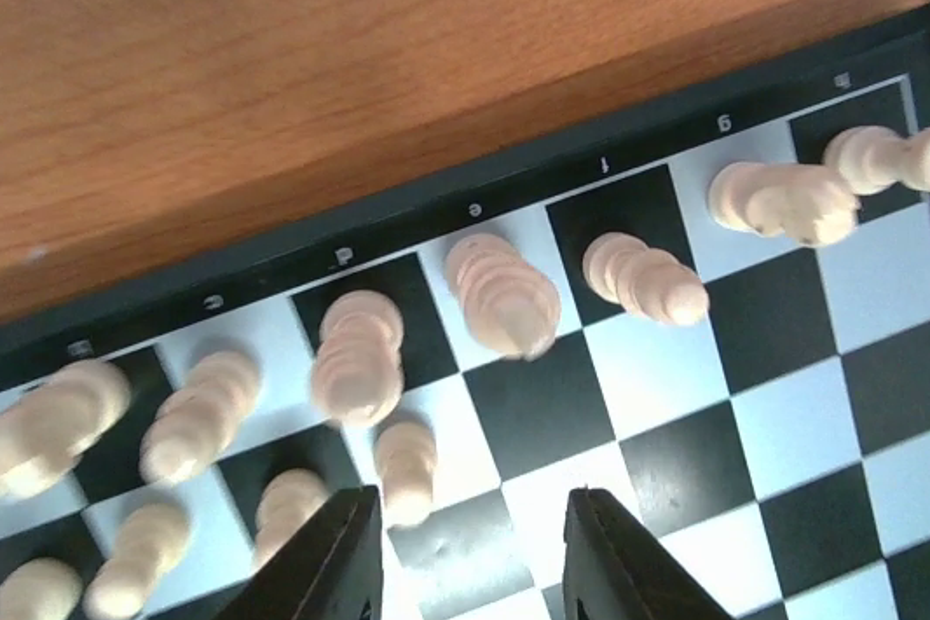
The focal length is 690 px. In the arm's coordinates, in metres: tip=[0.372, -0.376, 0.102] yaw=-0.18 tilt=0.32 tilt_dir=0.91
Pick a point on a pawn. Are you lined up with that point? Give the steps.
Pawn: at (37, 598)
Going straight down, the gripper lands at: (432, 381)
Offset right in the image ≈ -0.091 m
Offset up in the image ≈ -0.045 m
Image right, in the arm's axes = (cos(yaw), sin(yaw)) = (cos(-0.18), sin(-0.18)) = (0.984, -0.179)
Image up, in the arm's axes = (-sin(yaw), cos(yaw)) = (0.179, 0.984)
Move = offset right × image right + offset up × image up = -0.091 × (0.984, -0.179) + (-0.045) × (0.179, 0.984) = (-0.098, -0.028) m
Goal = tip + move = (0.372, -0.376) + (-0.098, -0.028) = (0.274, -0.404) m
Length of the move = √((-0.098)² + (-0.028)²) = 0.102 m
Lined up (within 0.02 m)? 0.102 ≥ 0.02, so no
